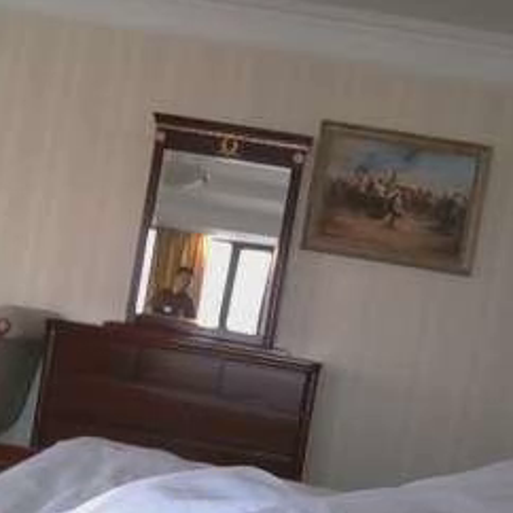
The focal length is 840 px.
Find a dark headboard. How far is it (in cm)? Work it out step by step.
Location: (198, 399)
Edge pixels: (42, 379), (309, 413)
Size in the image = sqrt((309 - 42)^2 + (413 - 379)^2) = 269 px
Real size ≈ 112.1 cm
Depth = focal length * real size / size in the image = 840 * 112.1 / 269 = 350.1 cm
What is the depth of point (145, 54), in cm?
388.4
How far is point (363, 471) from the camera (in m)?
3.910
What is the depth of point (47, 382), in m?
3.484
